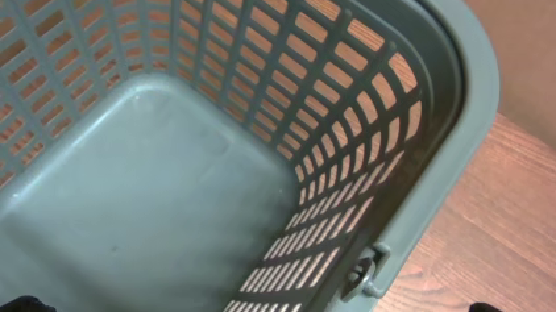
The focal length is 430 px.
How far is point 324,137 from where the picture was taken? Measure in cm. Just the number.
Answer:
41.1
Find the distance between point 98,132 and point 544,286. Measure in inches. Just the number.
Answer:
21.1
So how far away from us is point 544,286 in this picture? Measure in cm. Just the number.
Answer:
51.1
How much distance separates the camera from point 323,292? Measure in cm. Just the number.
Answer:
18.7
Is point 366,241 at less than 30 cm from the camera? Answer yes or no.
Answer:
Yes.
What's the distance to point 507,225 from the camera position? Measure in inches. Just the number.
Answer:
20.9
